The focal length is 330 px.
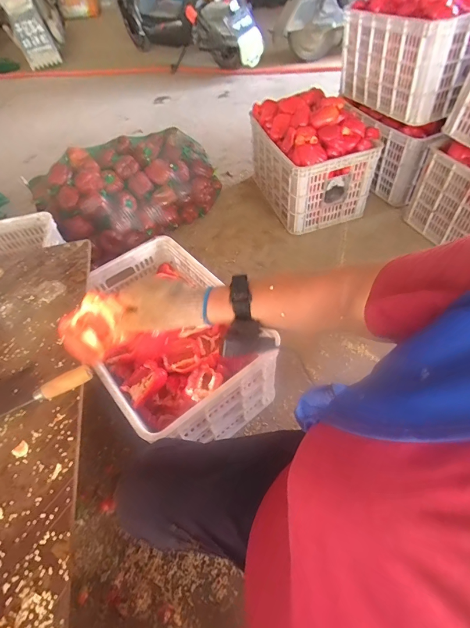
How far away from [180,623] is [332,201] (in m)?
1.35

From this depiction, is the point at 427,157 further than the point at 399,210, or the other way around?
the point at 399,210

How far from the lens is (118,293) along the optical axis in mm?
1029

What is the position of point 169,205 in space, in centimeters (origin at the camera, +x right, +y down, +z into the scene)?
(-25.6, -42.4, 128.3)

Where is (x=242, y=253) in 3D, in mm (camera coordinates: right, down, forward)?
(32, -251, 1357)

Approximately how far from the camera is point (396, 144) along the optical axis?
4.170 ft

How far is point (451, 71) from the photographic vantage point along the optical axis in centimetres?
103.7

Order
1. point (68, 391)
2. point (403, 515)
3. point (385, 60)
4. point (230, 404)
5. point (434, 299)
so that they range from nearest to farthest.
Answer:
point (403, 515) → point (434, 299) → point (68, 391) → point (230, 404) → point (385, 60)

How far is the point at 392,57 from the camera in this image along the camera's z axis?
3.646ft

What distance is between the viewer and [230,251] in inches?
52.96

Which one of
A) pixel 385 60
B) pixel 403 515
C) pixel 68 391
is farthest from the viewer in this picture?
pixel 385 60

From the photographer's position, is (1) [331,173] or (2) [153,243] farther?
(1) [331,173]

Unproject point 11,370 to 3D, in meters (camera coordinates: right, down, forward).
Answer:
(-0.436, 0.110, 0.639)

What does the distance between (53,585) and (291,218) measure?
1.27m

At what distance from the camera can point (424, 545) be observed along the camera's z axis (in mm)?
168

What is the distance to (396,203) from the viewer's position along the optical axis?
146.5 cm

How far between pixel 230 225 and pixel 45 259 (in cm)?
78.0

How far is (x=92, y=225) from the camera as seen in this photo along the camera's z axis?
119.7 cm

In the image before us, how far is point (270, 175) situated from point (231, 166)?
0.39 meters

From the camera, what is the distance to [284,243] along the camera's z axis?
4.001ft

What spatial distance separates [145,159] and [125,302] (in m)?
0.57

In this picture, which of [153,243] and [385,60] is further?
[385,60]

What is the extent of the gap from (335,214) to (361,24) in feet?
2.10
